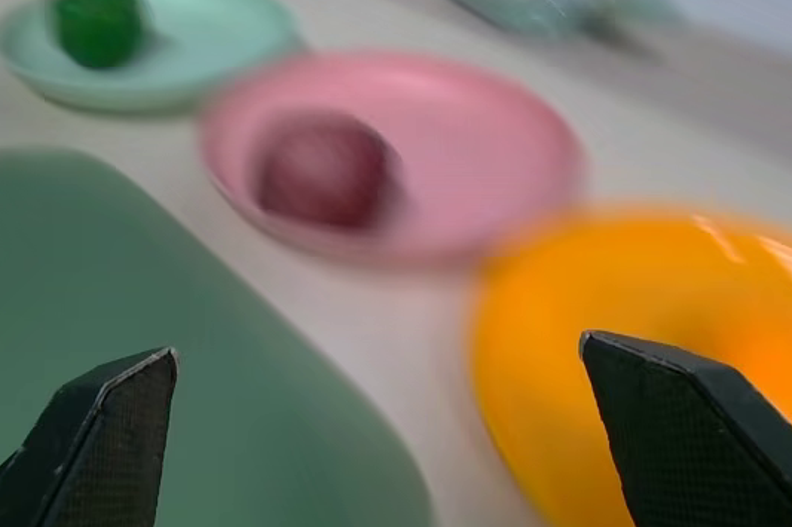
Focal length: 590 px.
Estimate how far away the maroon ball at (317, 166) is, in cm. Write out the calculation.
Actual size ≈ 6.1 cm
Endpoints: (263, 159), (390, 177)
Apparent size = √((390 − 263)² + (177 − 159)²) = 128 px
Depth = focal length × actual size ÷ apparent size = 590 × 6.1 ÷ 128 = 28.1 cm
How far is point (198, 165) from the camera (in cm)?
32.5
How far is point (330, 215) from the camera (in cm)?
27.3
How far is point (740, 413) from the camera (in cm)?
6.8
